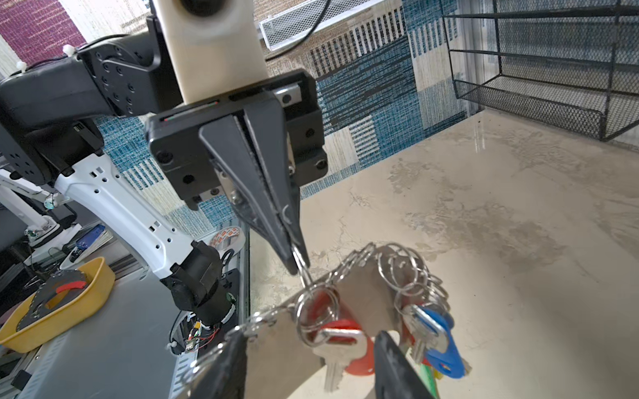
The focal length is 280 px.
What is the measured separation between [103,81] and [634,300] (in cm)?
58.5

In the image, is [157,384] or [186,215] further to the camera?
[186,215]

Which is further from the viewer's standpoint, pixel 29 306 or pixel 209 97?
pixel 29 306

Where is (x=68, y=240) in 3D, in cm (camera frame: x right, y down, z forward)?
(-100.3, 14.9, 108.1)

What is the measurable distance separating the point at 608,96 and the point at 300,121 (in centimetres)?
45.3

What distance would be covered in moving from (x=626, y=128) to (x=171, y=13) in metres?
0.588

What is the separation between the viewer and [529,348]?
326 millimetres

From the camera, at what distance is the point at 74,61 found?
24.1cm

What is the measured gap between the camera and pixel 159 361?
0.503 m

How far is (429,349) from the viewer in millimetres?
131

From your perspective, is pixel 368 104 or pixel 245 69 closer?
pixel 245 69

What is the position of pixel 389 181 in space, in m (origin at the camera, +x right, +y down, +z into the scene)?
(0.165, -0.043, 0.663)

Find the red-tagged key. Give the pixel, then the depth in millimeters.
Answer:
(341, 348), 117 millimeters

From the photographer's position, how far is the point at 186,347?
0.499 m

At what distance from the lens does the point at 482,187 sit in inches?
21.16

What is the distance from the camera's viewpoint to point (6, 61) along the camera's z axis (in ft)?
1.729

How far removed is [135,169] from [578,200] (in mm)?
903

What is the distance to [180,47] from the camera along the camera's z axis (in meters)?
0.121
